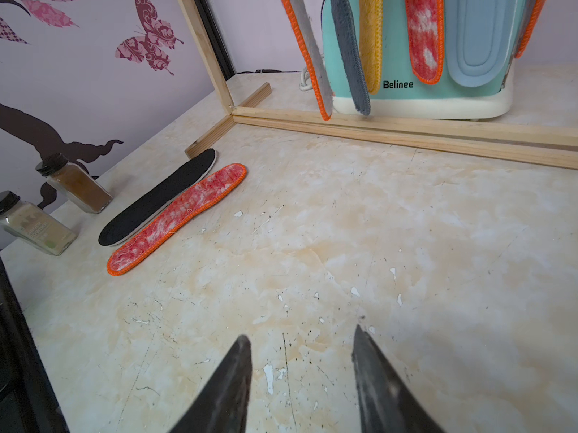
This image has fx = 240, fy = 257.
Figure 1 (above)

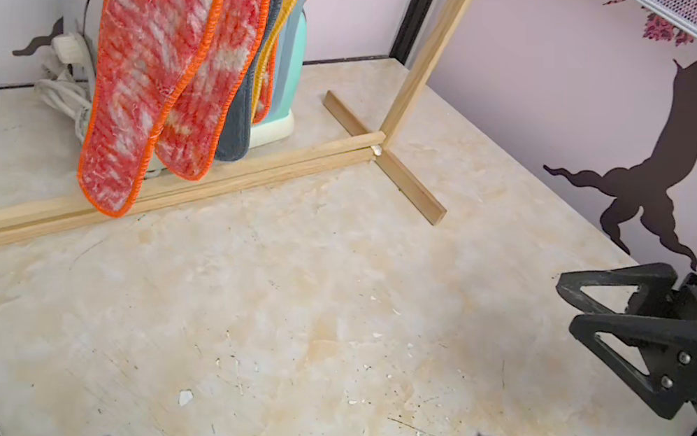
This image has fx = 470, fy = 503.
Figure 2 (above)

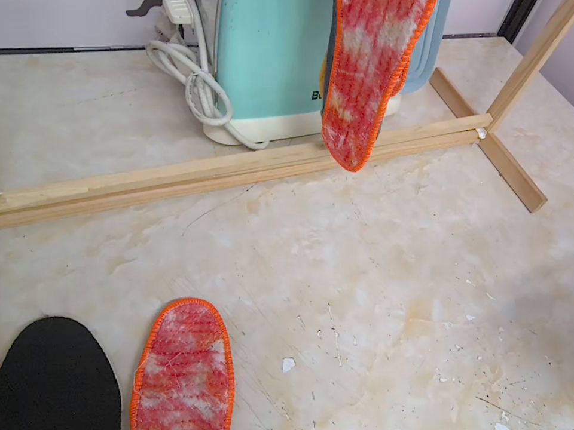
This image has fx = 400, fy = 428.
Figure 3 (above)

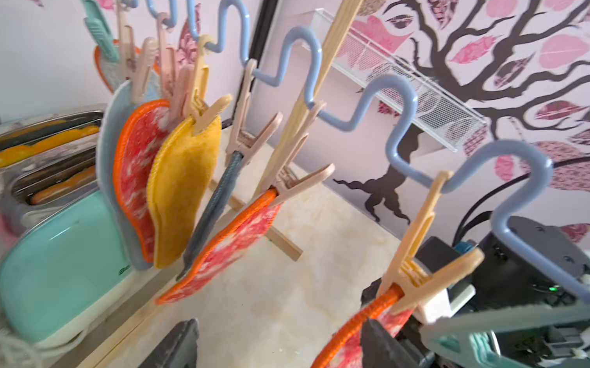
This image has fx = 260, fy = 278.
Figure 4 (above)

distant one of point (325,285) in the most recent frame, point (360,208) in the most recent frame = Point (360,208) in the most recent frame
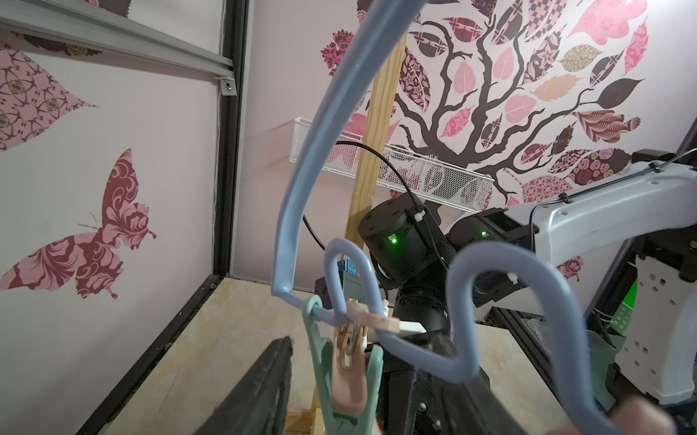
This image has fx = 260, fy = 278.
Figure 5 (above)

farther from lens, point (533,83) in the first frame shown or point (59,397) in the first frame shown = Point (533,83) in the first frame shown
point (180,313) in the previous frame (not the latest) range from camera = 39 cm
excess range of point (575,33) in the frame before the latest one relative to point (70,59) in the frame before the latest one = 15 cm
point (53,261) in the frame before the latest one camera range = 23 cm
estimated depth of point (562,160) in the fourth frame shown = 61 cm
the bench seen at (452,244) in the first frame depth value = 24 cm
